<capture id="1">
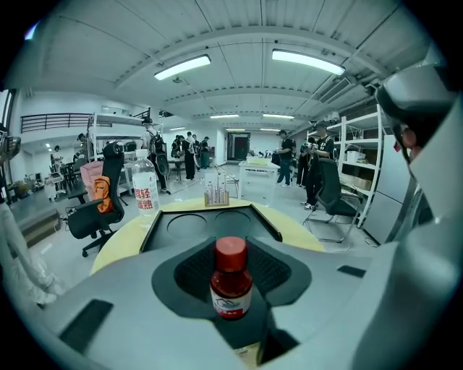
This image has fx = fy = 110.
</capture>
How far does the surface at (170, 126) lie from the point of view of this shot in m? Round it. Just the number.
4.9
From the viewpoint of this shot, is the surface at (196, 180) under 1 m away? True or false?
False
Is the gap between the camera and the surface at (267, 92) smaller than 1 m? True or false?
False
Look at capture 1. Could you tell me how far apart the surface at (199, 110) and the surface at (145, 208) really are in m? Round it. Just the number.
5.3
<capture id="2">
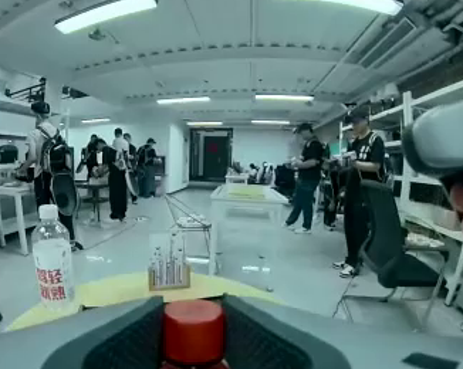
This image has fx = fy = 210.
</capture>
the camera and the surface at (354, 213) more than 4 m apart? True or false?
False
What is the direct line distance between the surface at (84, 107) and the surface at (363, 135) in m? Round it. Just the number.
5.8
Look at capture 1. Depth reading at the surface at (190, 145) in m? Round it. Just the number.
3.3
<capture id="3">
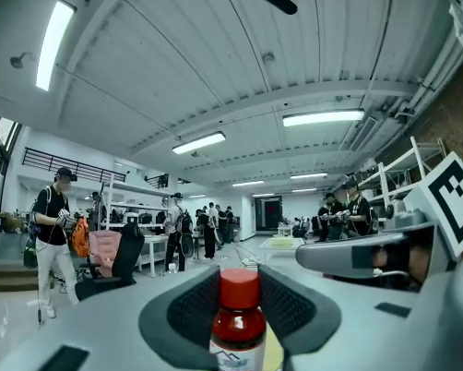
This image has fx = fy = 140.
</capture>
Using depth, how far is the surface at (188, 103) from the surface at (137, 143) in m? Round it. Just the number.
1.9
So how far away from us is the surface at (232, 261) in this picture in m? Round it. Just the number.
3.5
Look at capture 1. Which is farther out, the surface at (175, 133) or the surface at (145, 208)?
surface at (175, 133)
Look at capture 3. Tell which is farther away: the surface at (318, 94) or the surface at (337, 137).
surface at (337, 137)
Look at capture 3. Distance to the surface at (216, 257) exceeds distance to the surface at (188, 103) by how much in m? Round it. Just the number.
1.8
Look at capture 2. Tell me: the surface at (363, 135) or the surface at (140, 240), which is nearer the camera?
surface at (363, 135)
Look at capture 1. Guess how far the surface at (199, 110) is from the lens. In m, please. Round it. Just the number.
4.2
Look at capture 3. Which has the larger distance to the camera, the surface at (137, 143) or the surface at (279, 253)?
surface at (137, 143)
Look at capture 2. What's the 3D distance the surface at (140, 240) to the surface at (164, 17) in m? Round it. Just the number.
3.0
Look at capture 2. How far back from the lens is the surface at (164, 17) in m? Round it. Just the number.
2.3
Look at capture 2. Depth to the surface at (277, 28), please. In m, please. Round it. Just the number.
2.6
